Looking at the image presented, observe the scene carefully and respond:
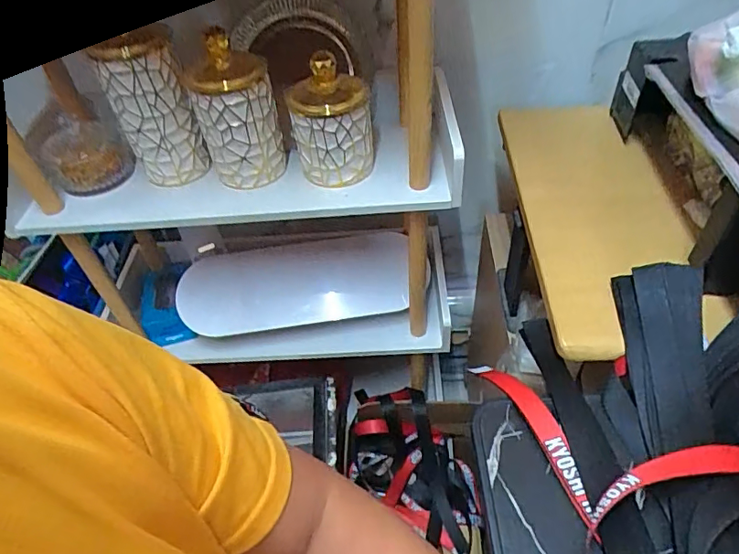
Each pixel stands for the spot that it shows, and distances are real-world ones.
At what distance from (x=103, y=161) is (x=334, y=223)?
1.329ft

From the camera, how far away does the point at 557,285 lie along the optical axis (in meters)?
0.543

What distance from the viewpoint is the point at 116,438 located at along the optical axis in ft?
0.748

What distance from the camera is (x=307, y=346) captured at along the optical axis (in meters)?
0.909

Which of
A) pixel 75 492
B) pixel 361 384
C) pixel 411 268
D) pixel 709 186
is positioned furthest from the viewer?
pixel 361 384

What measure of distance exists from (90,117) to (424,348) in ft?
2.193

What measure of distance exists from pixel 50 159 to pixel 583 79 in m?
0.928

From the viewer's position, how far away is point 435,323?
89.5 cm

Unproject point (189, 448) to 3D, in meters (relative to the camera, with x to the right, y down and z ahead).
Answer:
(-0.096, 0.092, 0.273)

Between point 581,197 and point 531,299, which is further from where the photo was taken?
point 531,299

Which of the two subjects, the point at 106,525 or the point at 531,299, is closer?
the point at 106,525

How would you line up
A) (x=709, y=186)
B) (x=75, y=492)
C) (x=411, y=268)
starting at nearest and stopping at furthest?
(x=75, y=492) < (x=709, y=186) < (x=411, y=268)

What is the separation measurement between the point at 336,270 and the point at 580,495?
0.617 m

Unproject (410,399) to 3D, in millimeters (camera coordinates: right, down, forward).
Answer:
(76, 230, 955)

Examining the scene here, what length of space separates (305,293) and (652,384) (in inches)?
24.89

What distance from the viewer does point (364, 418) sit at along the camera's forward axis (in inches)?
38.79

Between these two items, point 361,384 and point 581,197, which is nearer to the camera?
point 581,197

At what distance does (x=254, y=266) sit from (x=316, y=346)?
0.198m

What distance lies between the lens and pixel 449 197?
64.3 cm

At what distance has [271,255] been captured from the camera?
0.959 metres

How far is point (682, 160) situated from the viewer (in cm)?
64.7

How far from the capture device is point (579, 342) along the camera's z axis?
481 millimetres

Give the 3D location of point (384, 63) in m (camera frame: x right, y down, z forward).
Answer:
(0.026, -0.367, 0.876)
